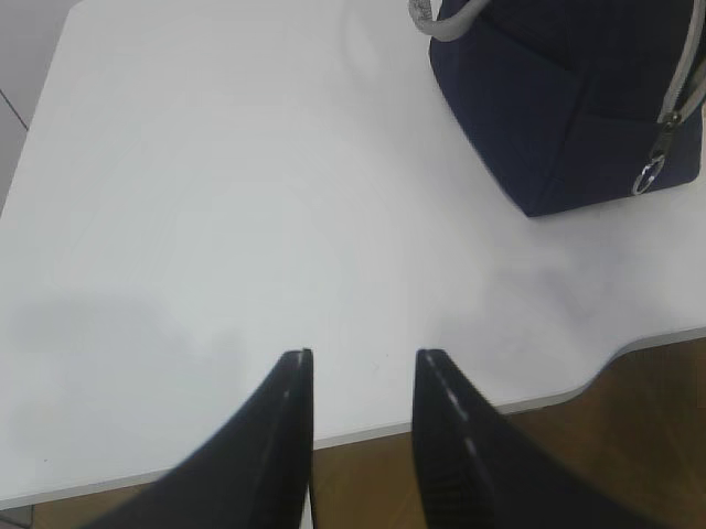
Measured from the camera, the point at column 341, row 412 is 32.0 cm away.
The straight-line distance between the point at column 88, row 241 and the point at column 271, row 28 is 33.0 cm.
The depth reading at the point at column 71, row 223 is 43.4 cm.
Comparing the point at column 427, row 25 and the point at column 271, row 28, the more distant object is the point at column 271, row 28.
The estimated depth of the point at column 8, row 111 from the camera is 63.7 cm.
